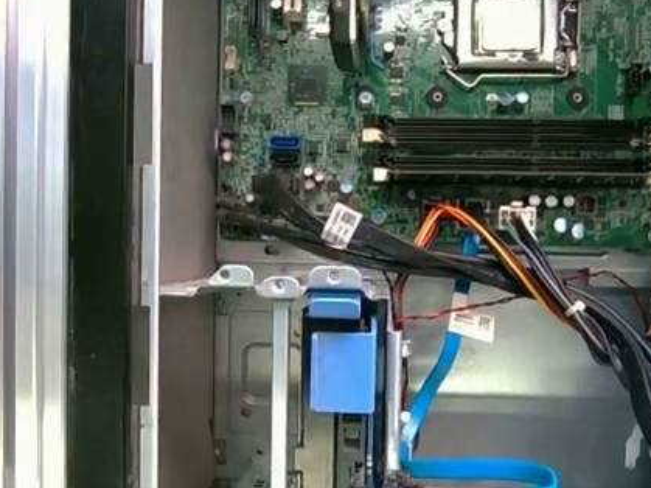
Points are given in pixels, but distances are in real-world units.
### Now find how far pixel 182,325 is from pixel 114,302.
0.113 metres

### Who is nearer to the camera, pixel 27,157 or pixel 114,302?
pixel 114,302

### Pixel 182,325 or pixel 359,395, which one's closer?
pixel 359,395

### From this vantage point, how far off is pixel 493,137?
0.326 metres

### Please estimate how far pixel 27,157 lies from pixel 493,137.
0.274 metres

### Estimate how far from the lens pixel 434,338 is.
0.349 metres

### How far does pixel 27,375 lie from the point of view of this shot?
0.375 metres

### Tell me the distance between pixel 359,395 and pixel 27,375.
0.264 metres

